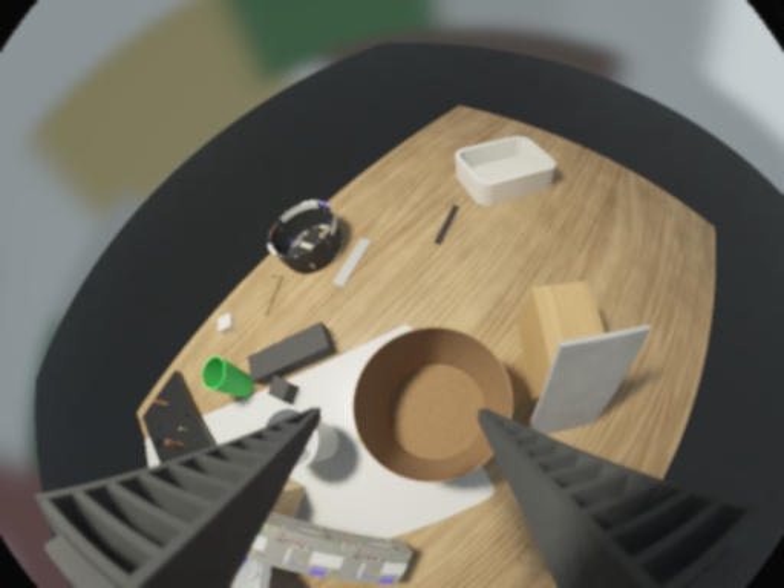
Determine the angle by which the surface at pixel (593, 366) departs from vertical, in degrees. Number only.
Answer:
23
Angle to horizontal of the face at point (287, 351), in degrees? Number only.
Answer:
0
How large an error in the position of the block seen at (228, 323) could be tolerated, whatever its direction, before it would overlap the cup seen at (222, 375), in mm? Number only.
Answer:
80
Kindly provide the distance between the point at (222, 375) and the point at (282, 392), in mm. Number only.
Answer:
108
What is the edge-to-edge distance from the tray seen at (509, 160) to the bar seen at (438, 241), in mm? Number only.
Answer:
34
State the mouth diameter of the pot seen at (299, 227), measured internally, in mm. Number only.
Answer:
110
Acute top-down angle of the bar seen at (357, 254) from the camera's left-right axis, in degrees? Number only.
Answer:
63
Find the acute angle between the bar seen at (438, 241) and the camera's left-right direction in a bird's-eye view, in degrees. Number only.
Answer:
63
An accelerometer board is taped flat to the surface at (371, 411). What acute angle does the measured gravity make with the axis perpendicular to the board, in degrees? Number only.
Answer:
80
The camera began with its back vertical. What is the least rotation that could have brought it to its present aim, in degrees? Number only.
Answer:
59
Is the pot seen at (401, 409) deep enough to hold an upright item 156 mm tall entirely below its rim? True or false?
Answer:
False
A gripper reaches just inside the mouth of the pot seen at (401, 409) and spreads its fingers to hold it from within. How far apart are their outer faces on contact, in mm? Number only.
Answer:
139
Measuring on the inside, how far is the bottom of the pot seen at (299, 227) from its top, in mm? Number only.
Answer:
55
